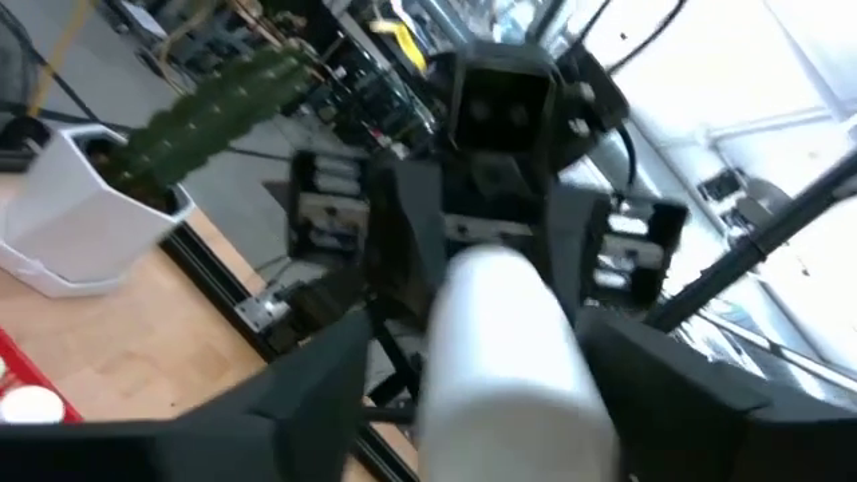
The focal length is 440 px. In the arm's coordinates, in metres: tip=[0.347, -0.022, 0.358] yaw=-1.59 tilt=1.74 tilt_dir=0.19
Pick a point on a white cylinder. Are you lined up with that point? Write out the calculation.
White cylinder: pixel (516, 426)
Where the gripper would land, going straight down: (472, 320)
Gap right in the picture ≈ 0.014 m
Gap up in the picture ≈ -0.029 m
Picture right, in the arm's axes = (cos(yaw), sin(yaw)) = (cos(-1.59), sin(-1.59)) = (-0.019, -1.000)
Picture up, in the arm's axes = (-sin(yaw), cos(yaw)) = (1.000, -0.019)
Move = gap right × picture right + gap up × picture up = 0.014 × (-0.019, -1.000) + (-0.029) × (1.000, -0.019) = (-0.029, -0.013) m
Goal = tip + move = (0.347, -0.022) + (-0.029, -0.013) = (0.318, -0.035) m
Distance to move = √((-0.029)² + (-0.013)²) = 0.032 m
Lined up (within 0.02 m)? 0.032 ≥ 0.02, so no
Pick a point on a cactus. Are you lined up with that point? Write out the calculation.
Cactus: pixel (236, 99)
Where the gripper would land, going straight down: (472, 320)
Gap right in the picture ≈ -0.239 m
Gap up in the picture ≈ 0.335 m
Picture right, in the arm's axes = (cos(yaw), sin(yaw)) = (cos(-1.59), sin(-1.59)) = (-0.019, -1.000)
Picture up, in the arm's axes = (-sin(yaw), cos(yaw)) = (1.000, -0.019)
Move = gap right × picture right + gap up × picture up = -0.239 × (-0.019, -1.000) + 0.335 × (1.000, -0.019) = (0.340, 0.233) m
Goal = tip + move = (0.347, -0.022) + (0.340, 0.233) = (0.687, 0.211) m
Distance to move = √(0.340² + 0.233²) = 0.412 m
Lined up (within 0.02 m)? 0.412 ≥ 0.02, so no
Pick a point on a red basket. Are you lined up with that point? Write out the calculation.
Red basket: pixel (22, 372)
Where the gripper would land, going straight down: (472, 320)
Gap right in the picture ≈ -0.133 m
Gap up in the picture ≈ 0.204 m, after correcting for the viewing angle (in raw pixels, the point is below the landing spot)
Picture right, in the arm's axes = (cos(yaw), sin(yaw)) = (cos(-1.59), sin(-1.59)) = (-0.019, -1.000)
Picture up, in the arm's axes = (-sin(yaw), cos(yaw)) = (1.000, -0.019)
Move = gap right × picture right + gap up × picture up = -0.133 × (-0.019, -1.000) + 0.204 × (1.000, -0.019) = (0.207, 0.129) m
Goal = tip + move = (0.347, -0.022) + (0.207, 0.129) = (0.554, 0.107) m
Distance to move = √(0.207² + 0.129²) = 0.244 m
Lined up (within 0.02 m)? 0.244 ≥ 0.02, so no
